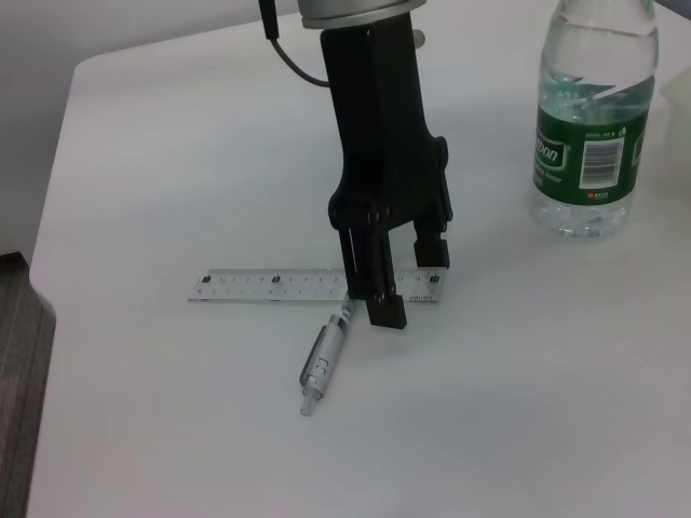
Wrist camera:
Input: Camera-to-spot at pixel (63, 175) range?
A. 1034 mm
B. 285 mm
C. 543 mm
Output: C. 543 mm
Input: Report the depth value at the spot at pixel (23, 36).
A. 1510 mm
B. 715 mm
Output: B. 715 mm
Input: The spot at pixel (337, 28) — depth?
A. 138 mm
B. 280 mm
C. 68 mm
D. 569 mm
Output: B. 280 mm
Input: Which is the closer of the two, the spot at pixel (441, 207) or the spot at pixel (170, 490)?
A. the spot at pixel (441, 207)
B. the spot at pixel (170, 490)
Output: B. the spot at pixel (170, 490)
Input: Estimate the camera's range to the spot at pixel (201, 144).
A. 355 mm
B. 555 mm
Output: B. 555 mm
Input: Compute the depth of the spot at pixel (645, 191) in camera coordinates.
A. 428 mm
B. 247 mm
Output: A. 428 mm
